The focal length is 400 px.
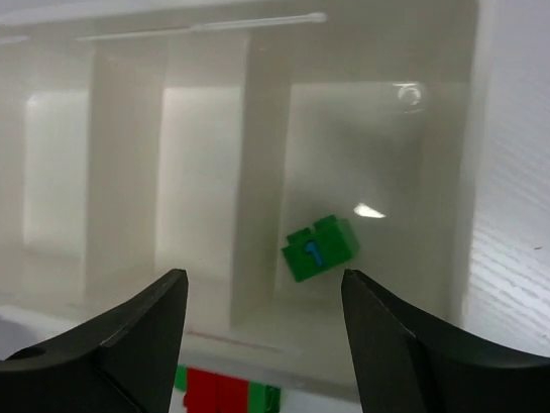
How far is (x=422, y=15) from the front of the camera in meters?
0.139

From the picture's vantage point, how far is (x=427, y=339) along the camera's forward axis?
0.081m

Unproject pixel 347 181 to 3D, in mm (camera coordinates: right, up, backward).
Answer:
(40, 14, -221)

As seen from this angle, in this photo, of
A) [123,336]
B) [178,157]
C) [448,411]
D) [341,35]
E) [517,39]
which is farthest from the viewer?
[178,157]

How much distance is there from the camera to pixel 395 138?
213 mm

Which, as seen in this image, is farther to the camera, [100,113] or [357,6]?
[100,113]

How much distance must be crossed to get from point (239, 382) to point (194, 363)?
7.1 centimetres

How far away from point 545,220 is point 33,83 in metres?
0.325

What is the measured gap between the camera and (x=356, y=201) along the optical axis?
0.219 meters

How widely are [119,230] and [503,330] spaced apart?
213 mm

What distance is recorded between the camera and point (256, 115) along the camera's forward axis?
0.186m

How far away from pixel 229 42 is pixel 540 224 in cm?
17.1

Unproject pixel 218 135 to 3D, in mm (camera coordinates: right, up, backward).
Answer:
(-35, 43, -247)

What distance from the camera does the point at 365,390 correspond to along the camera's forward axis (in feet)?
0.376

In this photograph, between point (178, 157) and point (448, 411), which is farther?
point (178, 157)

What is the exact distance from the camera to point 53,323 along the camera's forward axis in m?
0.176

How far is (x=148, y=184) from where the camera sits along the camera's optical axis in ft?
0.824

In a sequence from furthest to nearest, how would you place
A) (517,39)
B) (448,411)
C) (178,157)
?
1. (178,157)
2. (517,39)
3. (448,411)

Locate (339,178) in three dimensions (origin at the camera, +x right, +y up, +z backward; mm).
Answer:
(36, 16, -222)

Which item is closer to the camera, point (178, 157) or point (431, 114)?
point (431, 114)

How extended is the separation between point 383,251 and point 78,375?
176 mm

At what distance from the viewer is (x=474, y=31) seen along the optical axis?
123 millimetres

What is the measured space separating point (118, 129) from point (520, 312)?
9.12 inches
